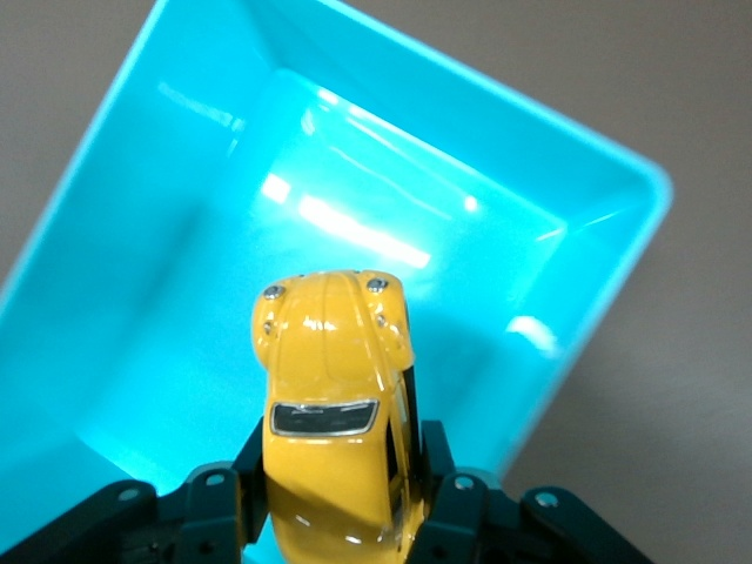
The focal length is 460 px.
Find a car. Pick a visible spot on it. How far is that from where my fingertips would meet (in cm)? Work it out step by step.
Where the fingertips would meet: at (351, 459), depth ≈ 16.4 cm
Car: at (330, 331), depth ≈ 13.3 cm
Forward = object depth - fingertip depth = 13.3 - 16.4 = -3.1 cm
Right of the fingertips ≈ -0.4 cm
Down from the fingertips ≈ -4.9 cm
Distance = √(forward² + right² + down²) = √((-3.1)² + (-0.4)² + (-4.9)²) = 5.8 cm
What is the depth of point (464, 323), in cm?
29.1
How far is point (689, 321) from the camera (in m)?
0.276
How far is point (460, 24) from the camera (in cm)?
29.3
